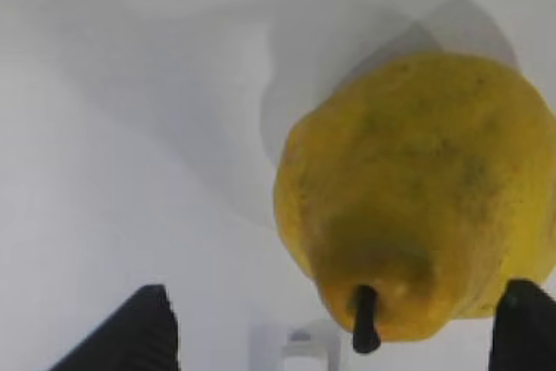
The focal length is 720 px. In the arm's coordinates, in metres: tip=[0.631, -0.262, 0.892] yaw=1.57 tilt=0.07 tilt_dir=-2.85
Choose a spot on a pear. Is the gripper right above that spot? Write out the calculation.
Pear: at (425, 199)
Spot straight below the gripper: (329, 248)
Offset right in the picture: about 0.020 m
Offset up in the picture: about 0.006 m
Picture right, in the arm's axes = (cos(yaw), sin(yaw)) = (cos(1.57), sin(1.57)) = (0.001, 1.000)
Picture up, in the arm's axes = (-sin(yaw), cos(yaw)) = (-1.000, 0.001)
Move = offset right * picture right + offset up * picture up = 0.020 * (0.001, 1.000) + 0.006 * (-1.000, 0.001) = (-0.006, 0.020) m
Goal = tip + move = (0.631, -0.262) + (-0.006, 0.020) = (0.625, -0.242) m
Length of the move = sqrt((-0.006)^2 + 0.020^2) = 0.021 m
Lined up (within 0.02 m)? 0.021 >= 0.02, so no
